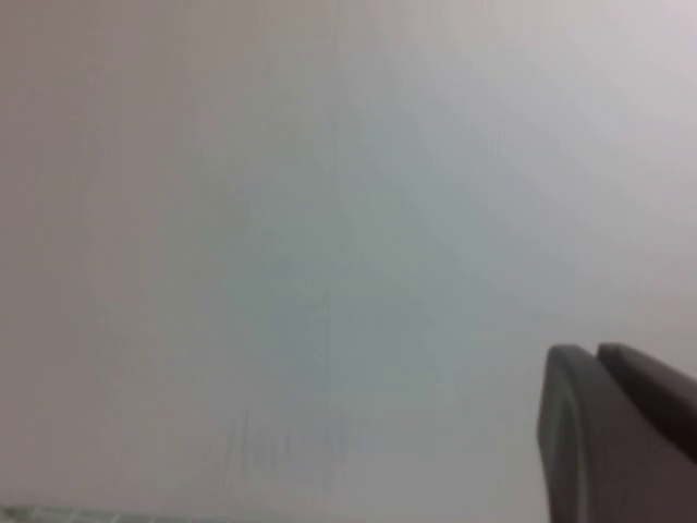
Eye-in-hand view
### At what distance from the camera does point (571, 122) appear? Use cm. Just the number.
59.6

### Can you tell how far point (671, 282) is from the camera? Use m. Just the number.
0.619

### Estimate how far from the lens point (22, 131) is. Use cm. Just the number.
67.0

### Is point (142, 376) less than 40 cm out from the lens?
No

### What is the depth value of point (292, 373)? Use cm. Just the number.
69.6

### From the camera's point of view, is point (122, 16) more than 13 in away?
Yes

